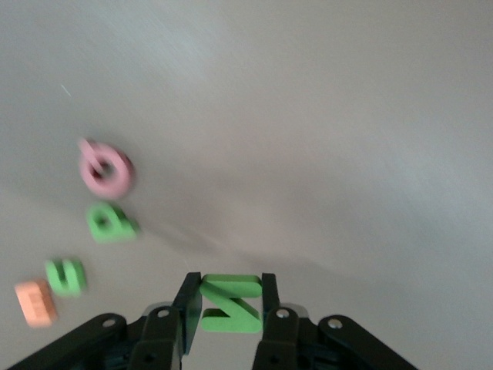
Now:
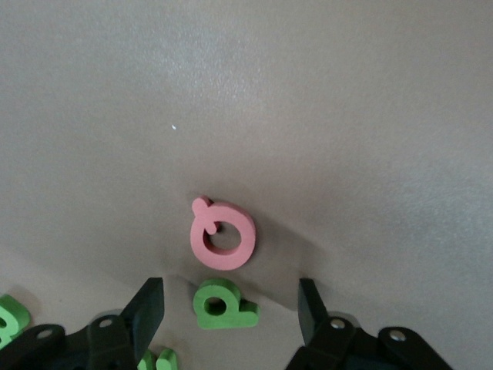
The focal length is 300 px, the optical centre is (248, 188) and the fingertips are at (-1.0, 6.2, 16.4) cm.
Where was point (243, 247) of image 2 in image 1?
[121, 181]
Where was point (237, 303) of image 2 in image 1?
[120, 222]
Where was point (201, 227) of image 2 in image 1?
[87, 162]
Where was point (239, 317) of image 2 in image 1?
[121, 232]
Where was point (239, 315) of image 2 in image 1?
[122, 231]
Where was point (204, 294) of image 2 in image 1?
[95, 214]
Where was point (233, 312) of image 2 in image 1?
[117, 229]
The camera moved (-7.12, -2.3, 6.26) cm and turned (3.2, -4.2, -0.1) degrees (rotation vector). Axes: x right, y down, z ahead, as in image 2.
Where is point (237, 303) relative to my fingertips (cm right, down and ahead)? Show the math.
Same point in image 1: (120, 222)
Lens distortion: small
Corrected for the turn = (120, 222) rotated by (-3.2, 4.2, 0.1) degrees = (144, 238)
Disparity in x = 144 - 237 = -93 px
Pixels from centre = 144 - 248 = -104 px
Depth = (focal length × move right - pixels from centre × move ahead) / disparity = (300 × (-7.12) - (-104) × 6.26) / (-93) = (-2136 - (-651.04)) / (-93) = -1484.96 / (-93) = 16.0 cm
Right of the camera = (x - centre x) × depth / focal length = (237 - 248) × 16.0 / 300 = -0.6 cm
Down from the camera = (y - centre y) × depth / focal length = (303 - 188) × 16.0 / 300 = 6.1 cm
From the fingertips = (right, down, depth) - fingertips = (-0.6, 6.1, 16.0) - (-1.0, 6.2, 16.4) = (0.4, -0.1, -0.4) cm
Would the fingertips close on that exact spot? yes
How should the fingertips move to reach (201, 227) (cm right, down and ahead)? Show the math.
Same point in image 1: (87, 162)
Lens distortion: small
Corrected for the turn = (87, 162) rotated by (-3.2, 4.2, 0.1) degrees = (115, 179)
Disparity in x = 115 - 201 = -86 px
Pixels from centre = 115 - 248 = -133 px
Depth = (focal length × move right - pixels from centre × move ahead) / disparity = (300 × (-7.12) - (-133) × 6.26) / (-86) = (-2136 - (-832.58)) / (-86) = -1303.42 / (-86) = 15.2 cm
Right of the camera = (x - centre x) × depth / focal length = (201 - 248) × 15.2 / 300 = -2.4 cm
Down from the camera = (y - centre y) × depth / focal length = (227 - 188) × 15.2 / 300 = 2.0 cm
From the fingertips = (right, down, depth) - fingertips = (-2.4, 2.0, 15.2) - (-1.0, 6.2, 16.4) = (-1.4, -4.2, -1.2) cm
Would the fingertips close on that exact spot? no
